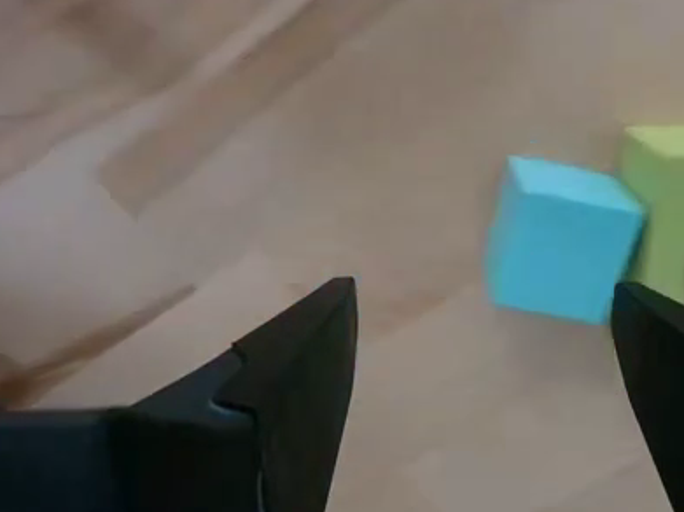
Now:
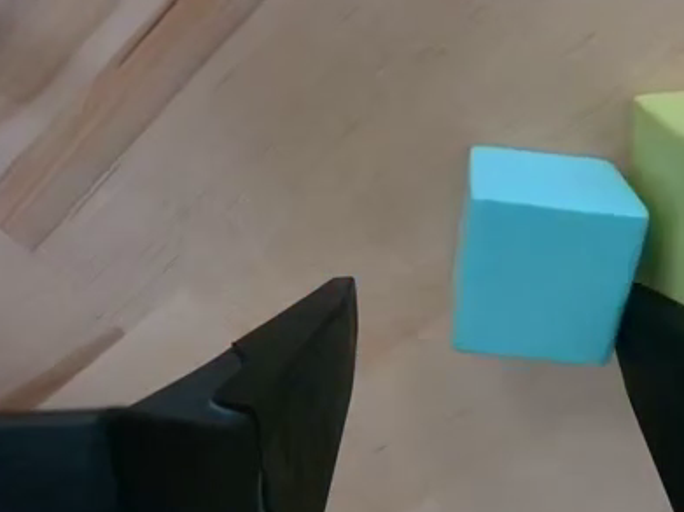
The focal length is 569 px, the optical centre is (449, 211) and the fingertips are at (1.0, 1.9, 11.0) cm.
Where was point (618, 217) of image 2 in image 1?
[620, 211]
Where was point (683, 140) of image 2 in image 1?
[662, 158]
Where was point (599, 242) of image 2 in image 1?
[602, 230]
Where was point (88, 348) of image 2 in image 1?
[161, 301]
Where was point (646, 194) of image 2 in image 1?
[638, 196]
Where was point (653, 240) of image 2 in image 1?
[642, 231]
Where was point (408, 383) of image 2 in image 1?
[440, 333]
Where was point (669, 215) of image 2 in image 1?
[649, 213]
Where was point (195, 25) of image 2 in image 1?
[301, 43]
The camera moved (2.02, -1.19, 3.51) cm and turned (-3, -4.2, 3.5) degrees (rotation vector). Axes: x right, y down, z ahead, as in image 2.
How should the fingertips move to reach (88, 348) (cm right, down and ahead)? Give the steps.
Match in image 1: (161, 301)
Lens distortion: small
Corrected for the turn = (161, 301) rotated by (3, 4.2, -3.5) degrees = (218, 284)
Disparity in x = 218 - 88 = 130 px
Pixels from centre = 218 - 449 = -231 px
Depth = (focal length × move right - pixels from centre × move ahead) / disparity = (569 × 2.02 - (-231) × 3.51) / 130 = (1149.38 - (-810.81)) / 130 = 1960.19 / 130 = 15.1 cm
Right of the camera = (x - centre x) × depth / focal length = (88 - 449) × 15.1 / 569 = -9.6 cm
Down from the camera = (y - centre y) × depth / focal length = (348 - 211) × 15.1 / 569 = 3.6 cm
From the fingertips = (right, down, depth) - fingertips = (-9.6, 3.6, 15.1) - (1.0, 1.9, 11.0) = (-10.6, 1.7, 4.1) cm
If I closed now, would that point be between the fingertips? no
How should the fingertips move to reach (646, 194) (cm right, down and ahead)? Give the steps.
Match in image 1: (638, 196)
Lens distortion: small
Corrected for the turn = (638, 196) rotated by (3, 4.2, -3.5) degrees = (684, 152)
Disparity in y = 152 - 194 = -42 px
Pixels from centre = 152 - 211 = -59 px
Depth = (focal length × move down - pixels from centre × move ahead) / disparity = (569 × (-1.19) - (-59) × 3.51) / (-42) = (-677.11 - (-207.09)) / (-42) = -470.02 / (-42) = 11.2 cm
Right of the camera = (x - centre x) × depth / focal length = (646 - 449) × 11.2 / 569 = 3.9 cm
Down from the camera = (y - centre y) × depth / focal length = (194 - 211) × 11.2 / 569 = -0.3 cm
From the fingertips = (right, down, depth) - fingertips = (3.9, -0.3, 11.2) - (1.0, 1.9, 11.0) = (2.9, -2.2, 0.2) cm
If I closed now, would that point be between the fingertips? no
